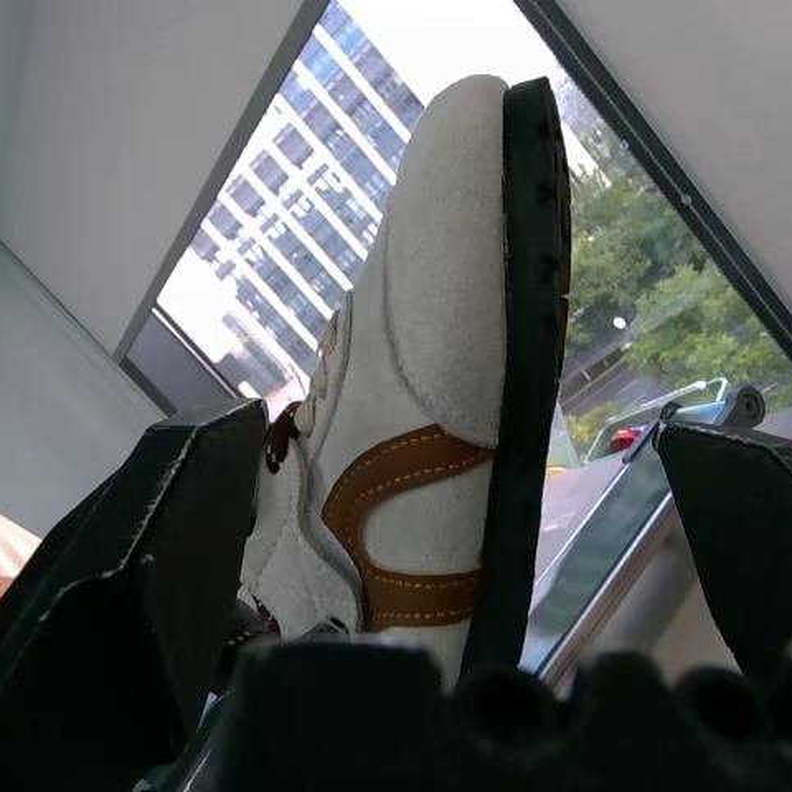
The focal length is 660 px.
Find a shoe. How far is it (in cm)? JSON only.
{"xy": [396, 528], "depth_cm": 12.2}
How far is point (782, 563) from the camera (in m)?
0.07
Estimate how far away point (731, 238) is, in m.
0.87
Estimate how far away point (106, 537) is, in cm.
6.1
